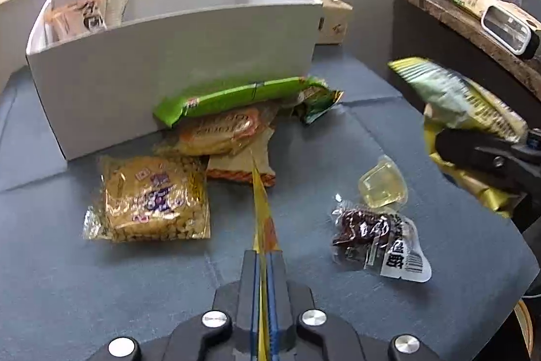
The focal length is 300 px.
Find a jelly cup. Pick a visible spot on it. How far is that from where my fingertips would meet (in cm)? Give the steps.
Where the fingertips would meet: at (261, 259), depth ≈ 13.1 cm
Jelly cup: at (383, 183), depth ≈ 24.2 cm
Ahead = object depth - fingertip depth = 24.2 - 13.1 = 11.1 cm
Right of the fingertips ≈ 10.3 cm
Down from the fingertips ≈ -3.3 cm
Distance = sqrt(ahead^2 + right^2 + down^2) = sqrt(11.1^2 + 10.3^2 + (-3.3)^2) = 15.5 cm
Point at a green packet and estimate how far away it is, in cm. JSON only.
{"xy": [239, 97], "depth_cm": 23.1}
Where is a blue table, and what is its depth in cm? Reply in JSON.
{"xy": [48, 283], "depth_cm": 17.5}
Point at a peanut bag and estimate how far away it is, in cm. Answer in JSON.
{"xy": [156, 200], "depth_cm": 21.6}
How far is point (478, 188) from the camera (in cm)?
12.7
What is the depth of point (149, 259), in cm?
20.3
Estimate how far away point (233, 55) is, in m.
0.269
